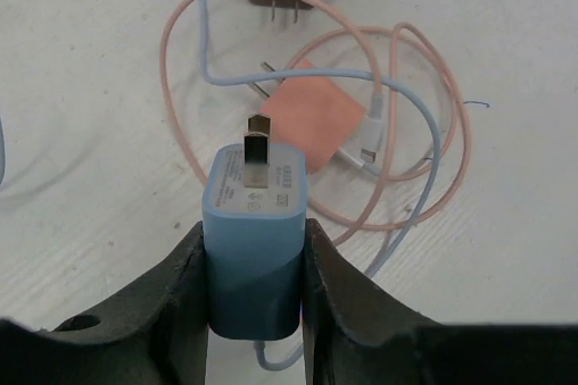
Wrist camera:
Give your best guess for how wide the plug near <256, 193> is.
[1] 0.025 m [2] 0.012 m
1
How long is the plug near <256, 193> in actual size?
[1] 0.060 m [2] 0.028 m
1
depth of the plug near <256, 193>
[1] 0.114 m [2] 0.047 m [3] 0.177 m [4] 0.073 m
1
